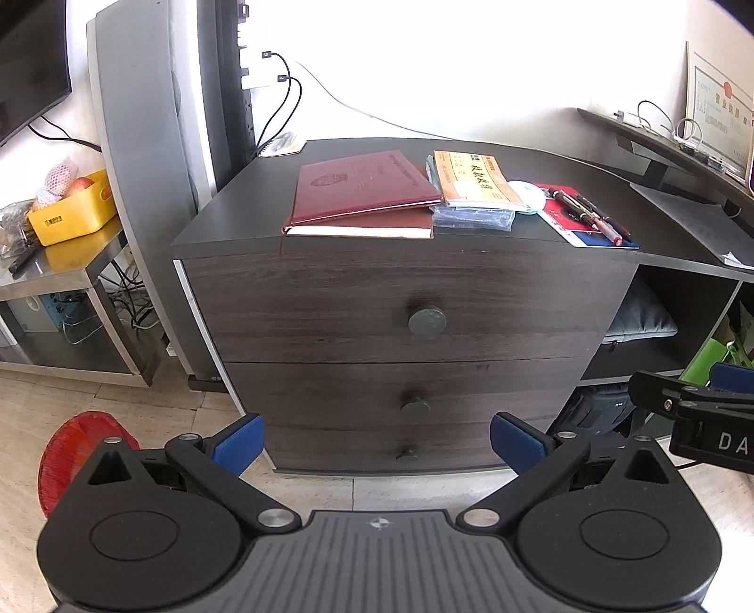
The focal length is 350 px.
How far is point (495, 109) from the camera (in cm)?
60.6
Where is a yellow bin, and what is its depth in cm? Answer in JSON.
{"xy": [98, 211], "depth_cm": 57.9}
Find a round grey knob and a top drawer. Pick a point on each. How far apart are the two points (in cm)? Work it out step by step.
Round grey knob: at (428, 322), depth ≈ 39.4 cm
Top drawer: at (318, 305), depth ≈ 39.6 cm
Gap in the image plane ≈ 12.6 cm
Depth gap = 39.6 - 39.4 = 0.2 cm
Total distance = sqrt(gap in the image plane^2 + depth gap^2) = sqrt(12.6^2 + 0.2^2) = 12.6 cm
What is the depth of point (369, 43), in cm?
50.9
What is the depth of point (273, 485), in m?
0.711
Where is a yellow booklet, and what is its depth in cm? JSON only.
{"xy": [472, 181], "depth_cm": 35.5}
